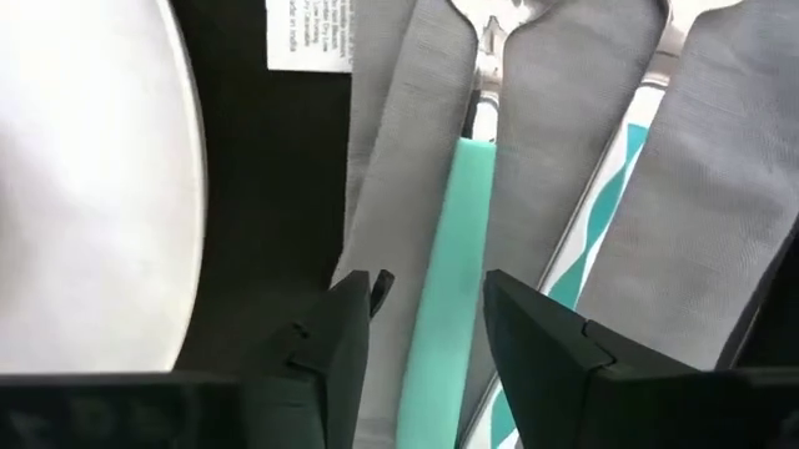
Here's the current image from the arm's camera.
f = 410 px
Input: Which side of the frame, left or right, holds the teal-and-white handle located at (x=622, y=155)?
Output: right
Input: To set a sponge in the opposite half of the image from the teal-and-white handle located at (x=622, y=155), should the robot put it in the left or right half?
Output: left
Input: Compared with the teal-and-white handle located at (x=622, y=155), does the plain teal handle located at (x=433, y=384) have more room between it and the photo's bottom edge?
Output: no
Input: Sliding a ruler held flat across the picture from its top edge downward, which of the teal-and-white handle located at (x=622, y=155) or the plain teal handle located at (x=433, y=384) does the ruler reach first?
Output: the teal-and-white handle
